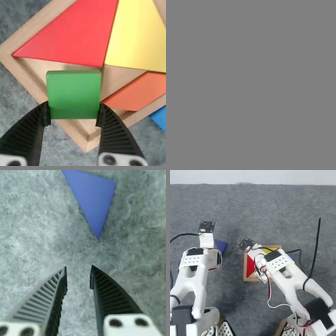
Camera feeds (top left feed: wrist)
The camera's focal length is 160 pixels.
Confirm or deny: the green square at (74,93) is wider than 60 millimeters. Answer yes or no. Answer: no
